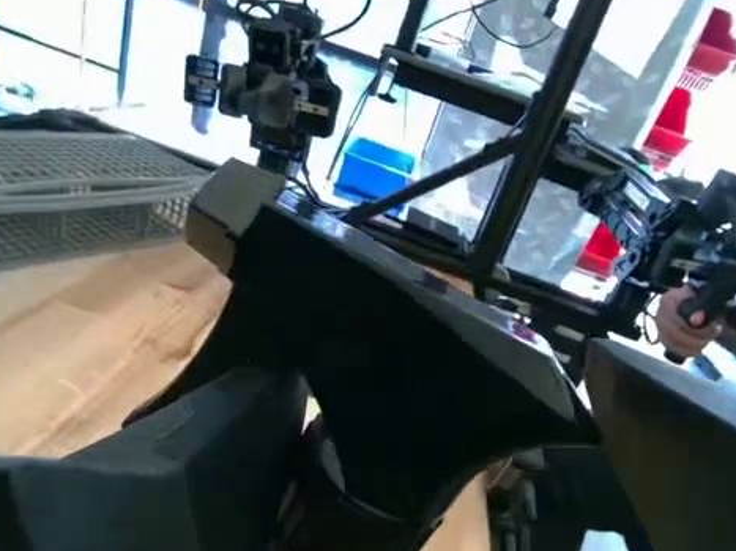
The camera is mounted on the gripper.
> Estimate the distance that separates the surface at (467, 416) and the surface at (172, 367). Reply in plain English.
~41.9 cm
> I want the one farther from the camera, the surface at (524, 150) or the surface at (66, 30). Reply in plain English.
The surface at (66, 30) is deeper.
> Measure how far the surface at (524, 150) and the surface at (358, 454) are from each other. Reply in plain English.
Just about 72.0 cm.
> Of the surface at (358, 454) and the surface at (172, 367), which sits deeper in the scene? Reply in plain English.
The surface at (172, 367) is further away.
> From where this photo was taken, how far away is the surface at (517, 343)? Reply in plain English.
9.2 cm from the camera.
> Looking at this photo, what's the depth of the surface at (596, 394)? Reply in plain English.
Looks like 9.1 cm.
> Estimate the distance between the camera and the surface at (467, 416). Reply in plain English.
About 9.3 cm from the camera.
> how far is the surface at (66, 30) from the surface at (596, 394) in real life
Reply in plain English.
That's roughly 405.6 cm.
